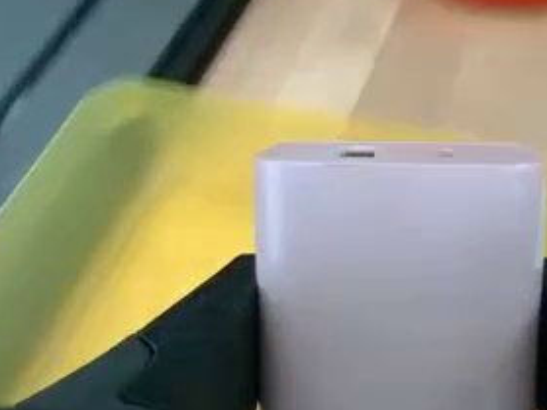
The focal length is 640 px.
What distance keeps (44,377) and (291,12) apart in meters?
0.251

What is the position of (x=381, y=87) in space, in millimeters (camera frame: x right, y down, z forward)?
(59, -64, 339)

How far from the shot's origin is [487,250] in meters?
0.079

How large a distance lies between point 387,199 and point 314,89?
28.0 centimetres

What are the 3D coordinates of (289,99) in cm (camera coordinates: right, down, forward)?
(1.0, -5.9, 35.4)

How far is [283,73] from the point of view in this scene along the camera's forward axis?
14.48 inches

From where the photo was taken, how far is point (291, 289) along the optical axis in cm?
8.5

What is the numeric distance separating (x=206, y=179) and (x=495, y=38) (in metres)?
0.174

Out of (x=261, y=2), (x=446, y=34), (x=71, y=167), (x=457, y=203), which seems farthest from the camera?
(x=261, y=2)

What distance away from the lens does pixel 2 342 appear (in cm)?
27.9

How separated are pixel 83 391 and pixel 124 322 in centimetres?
23.9

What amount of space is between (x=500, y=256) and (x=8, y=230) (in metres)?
0.239

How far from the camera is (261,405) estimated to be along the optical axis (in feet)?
0.265

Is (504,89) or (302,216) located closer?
(302,216)

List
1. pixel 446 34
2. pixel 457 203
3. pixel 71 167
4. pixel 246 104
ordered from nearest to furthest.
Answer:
pixel 457 203 → pixel 246 104 → pixel 71 167 → pixel 446 34

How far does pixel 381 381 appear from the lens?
0.277 feet

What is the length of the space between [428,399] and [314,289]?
0.83 inches

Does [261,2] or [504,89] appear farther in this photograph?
[261,2]

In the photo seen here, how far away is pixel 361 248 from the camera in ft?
0.268

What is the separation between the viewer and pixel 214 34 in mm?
390

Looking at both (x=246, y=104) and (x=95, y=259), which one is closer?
(x=246, y=104)

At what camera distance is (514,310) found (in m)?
0.080

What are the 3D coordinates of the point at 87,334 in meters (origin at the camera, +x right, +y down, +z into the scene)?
(-0.083, 0.058, 0.299)
